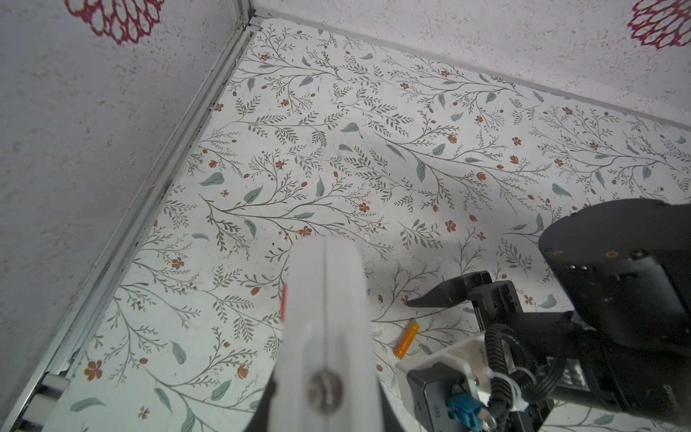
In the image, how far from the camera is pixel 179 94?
16.46 inches

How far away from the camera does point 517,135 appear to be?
424mm

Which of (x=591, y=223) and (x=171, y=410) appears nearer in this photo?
(x=591, y=223)

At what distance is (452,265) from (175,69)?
0.513 meters

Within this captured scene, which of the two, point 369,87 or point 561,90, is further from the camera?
point 561,90

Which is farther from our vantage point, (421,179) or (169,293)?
(421,179)

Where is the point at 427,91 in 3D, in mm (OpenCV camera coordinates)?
(188, -212, 445)

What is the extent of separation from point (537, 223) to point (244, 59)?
0.545 metres

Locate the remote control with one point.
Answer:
(325, 292)

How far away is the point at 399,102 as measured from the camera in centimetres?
43.0

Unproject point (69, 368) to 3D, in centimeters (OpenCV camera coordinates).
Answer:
(-27.5, 15.7, 25.9)

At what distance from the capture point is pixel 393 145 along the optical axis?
0.395m

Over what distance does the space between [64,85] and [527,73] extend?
749 millimetres

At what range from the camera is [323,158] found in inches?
14.74

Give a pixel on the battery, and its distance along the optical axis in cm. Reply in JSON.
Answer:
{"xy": [407, 338], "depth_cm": 28.1}

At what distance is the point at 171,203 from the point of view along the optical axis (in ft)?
1.079

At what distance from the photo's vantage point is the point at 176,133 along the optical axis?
0.411 metres

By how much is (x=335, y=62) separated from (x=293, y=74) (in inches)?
3.36

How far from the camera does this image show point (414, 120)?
0.418m
